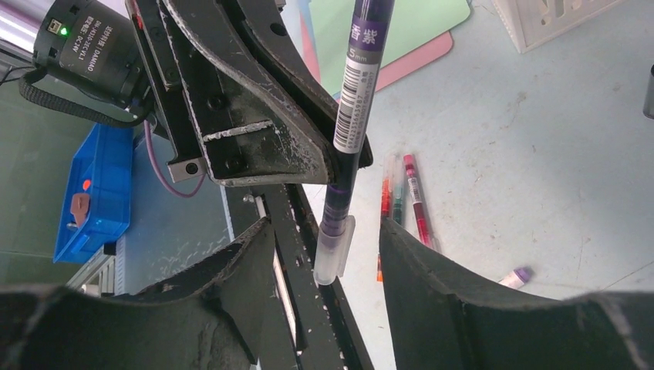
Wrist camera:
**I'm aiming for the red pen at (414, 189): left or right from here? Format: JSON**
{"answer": "right"}

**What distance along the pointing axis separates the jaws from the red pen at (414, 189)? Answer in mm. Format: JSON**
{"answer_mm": 139}

